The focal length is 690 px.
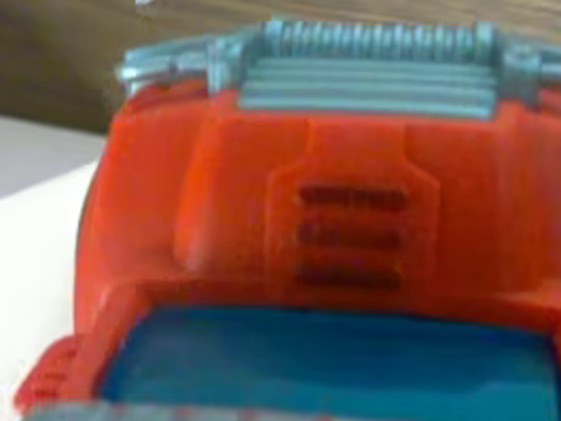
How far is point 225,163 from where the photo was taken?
0.219 ft

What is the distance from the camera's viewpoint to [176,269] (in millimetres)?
67

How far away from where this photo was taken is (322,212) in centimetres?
6.4

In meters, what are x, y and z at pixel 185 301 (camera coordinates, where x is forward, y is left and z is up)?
(0.066, 0.009, -0.009)

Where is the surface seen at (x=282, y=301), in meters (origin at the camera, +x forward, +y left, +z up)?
(0.065, 0.000, -0.009)

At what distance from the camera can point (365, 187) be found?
64 mm

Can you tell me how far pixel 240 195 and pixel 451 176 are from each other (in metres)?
0.020

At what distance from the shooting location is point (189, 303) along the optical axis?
0.217 ft

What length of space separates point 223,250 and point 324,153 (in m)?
0.013

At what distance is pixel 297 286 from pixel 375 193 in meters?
0.011

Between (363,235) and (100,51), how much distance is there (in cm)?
22.7

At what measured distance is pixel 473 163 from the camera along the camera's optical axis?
64 mm

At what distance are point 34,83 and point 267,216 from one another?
0.236 m

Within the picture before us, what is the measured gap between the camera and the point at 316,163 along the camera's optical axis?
65mm

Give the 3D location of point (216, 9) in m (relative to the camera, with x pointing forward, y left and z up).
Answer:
(0.254, 0.023, 0.074)

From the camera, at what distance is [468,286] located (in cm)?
6.3

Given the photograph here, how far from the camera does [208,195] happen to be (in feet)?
0.217
